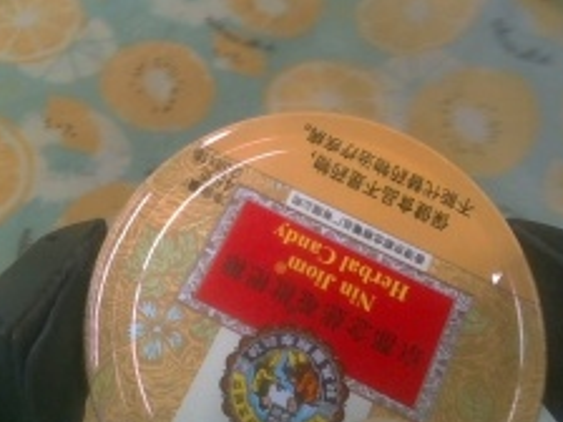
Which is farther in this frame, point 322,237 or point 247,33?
point 247,33

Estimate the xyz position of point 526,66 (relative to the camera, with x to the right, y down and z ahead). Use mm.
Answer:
(108, -64, 248)

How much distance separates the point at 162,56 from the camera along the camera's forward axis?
0.757 feet

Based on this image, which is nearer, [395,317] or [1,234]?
[395,317]

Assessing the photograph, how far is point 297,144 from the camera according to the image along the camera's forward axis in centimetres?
7.7

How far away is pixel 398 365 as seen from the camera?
70mm

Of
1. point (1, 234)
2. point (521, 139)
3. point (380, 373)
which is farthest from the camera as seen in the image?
point (521, 139)

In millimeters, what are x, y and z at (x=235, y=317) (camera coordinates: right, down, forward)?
(-6, 14, 70)

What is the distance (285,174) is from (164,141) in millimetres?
143

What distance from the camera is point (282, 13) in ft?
0.82

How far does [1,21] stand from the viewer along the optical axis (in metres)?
0.23

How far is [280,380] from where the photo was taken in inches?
2.68

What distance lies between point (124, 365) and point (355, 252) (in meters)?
0.03

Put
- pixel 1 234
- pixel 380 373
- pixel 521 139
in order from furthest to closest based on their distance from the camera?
pixel 521 139 > pixel 1 234 > pixel 380 373

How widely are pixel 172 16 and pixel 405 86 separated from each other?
0.11 meters

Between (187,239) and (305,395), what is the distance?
0.03 meters

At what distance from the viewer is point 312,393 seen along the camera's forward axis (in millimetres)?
68

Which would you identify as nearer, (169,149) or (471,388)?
(471,388)

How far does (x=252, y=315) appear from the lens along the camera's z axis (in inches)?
2.75

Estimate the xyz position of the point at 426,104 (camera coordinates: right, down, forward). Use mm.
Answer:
(61, -45, 234)

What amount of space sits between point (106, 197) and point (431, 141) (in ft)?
0.42

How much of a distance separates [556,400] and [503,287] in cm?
2.4

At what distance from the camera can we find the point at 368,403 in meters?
0.07
